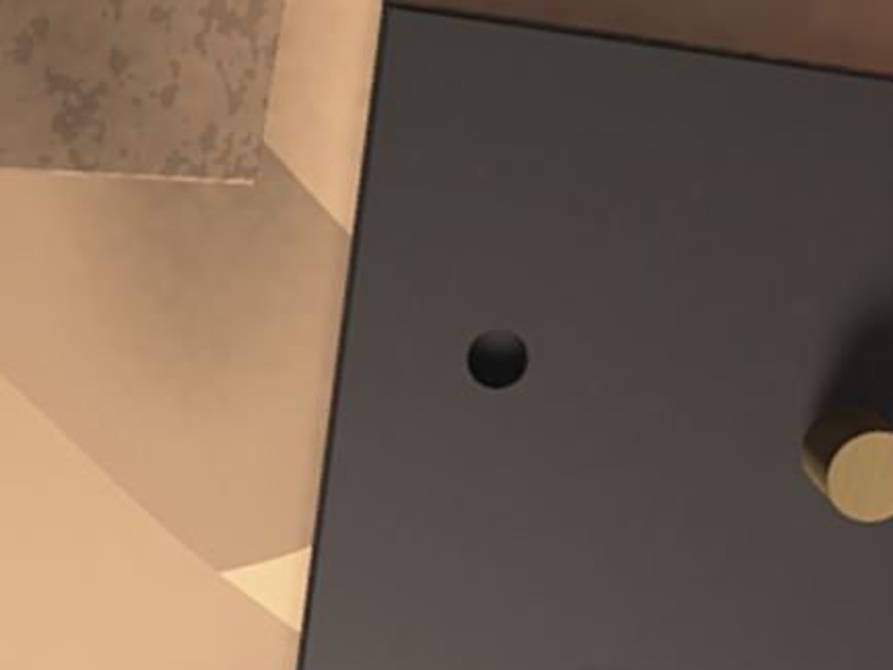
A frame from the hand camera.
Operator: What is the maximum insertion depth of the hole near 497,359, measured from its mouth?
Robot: 0.3 cm
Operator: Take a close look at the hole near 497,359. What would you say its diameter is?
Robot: 0.6 cm
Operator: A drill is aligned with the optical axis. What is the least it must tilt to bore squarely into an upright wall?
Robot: 75°
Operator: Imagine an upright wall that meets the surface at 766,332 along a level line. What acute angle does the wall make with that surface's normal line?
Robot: 0°
